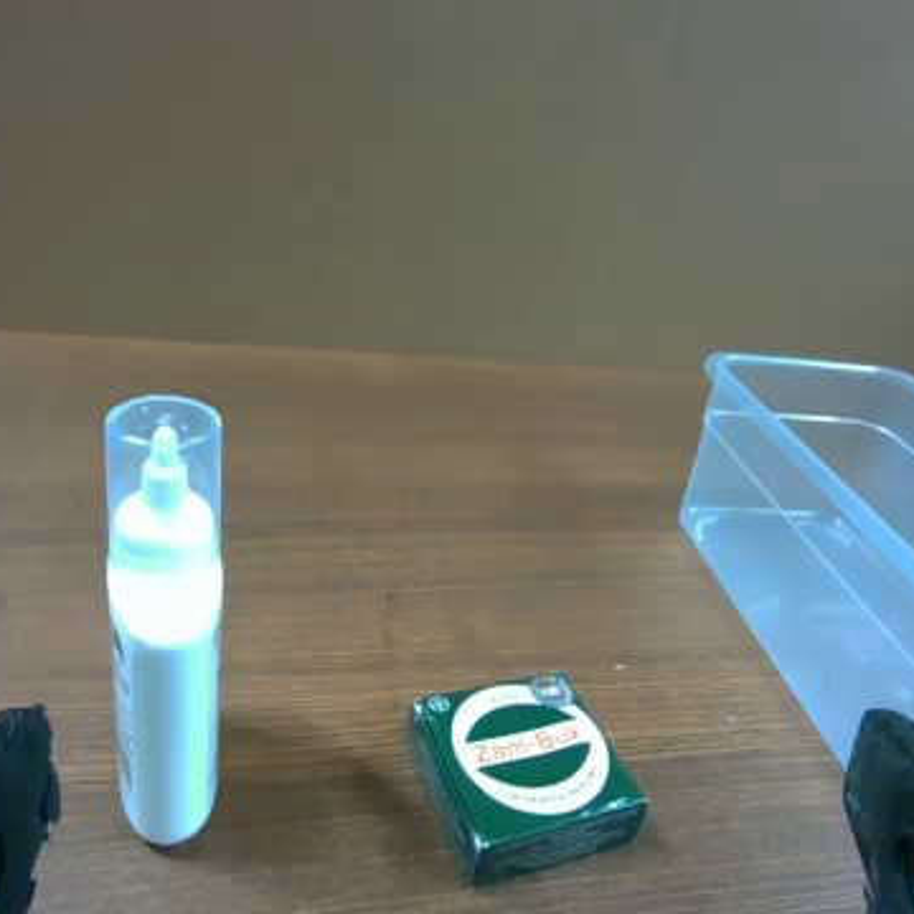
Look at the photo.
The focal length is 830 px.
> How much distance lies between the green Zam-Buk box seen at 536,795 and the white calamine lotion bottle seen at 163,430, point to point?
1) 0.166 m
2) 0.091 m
1)
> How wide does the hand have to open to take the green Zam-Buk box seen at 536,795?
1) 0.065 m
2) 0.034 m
1)
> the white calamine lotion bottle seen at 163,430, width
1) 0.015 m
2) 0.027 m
2)
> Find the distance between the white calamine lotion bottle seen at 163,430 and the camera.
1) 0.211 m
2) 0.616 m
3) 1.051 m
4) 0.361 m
1)
